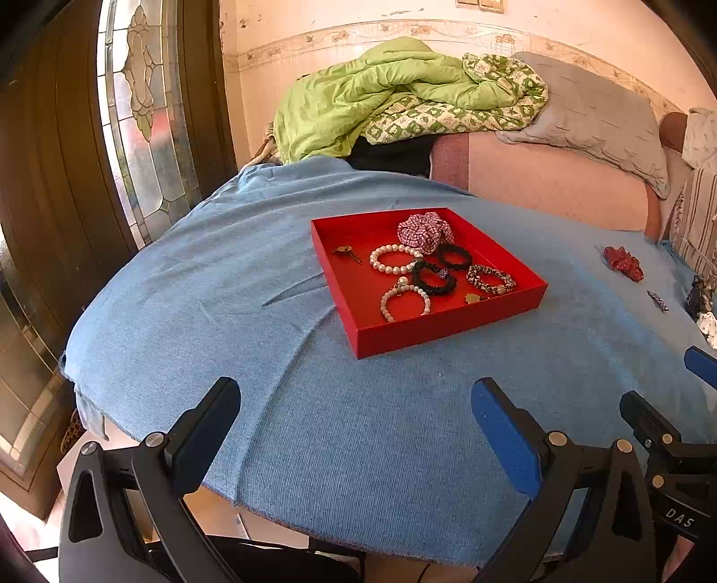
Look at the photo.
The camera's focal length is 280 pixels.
Depth of the checked scrunchie @ [424, 233] from the viewer? Round it.
35 cm.

The spot at pixel [356, 404] and the red tray @ [448, 328]: which is further from the camera?
The red tray @ [448, 328].

Measure the red tray @ [448, 328] to the checked scrunchie @ [424, 233], straight line. Round it.
16 cm.

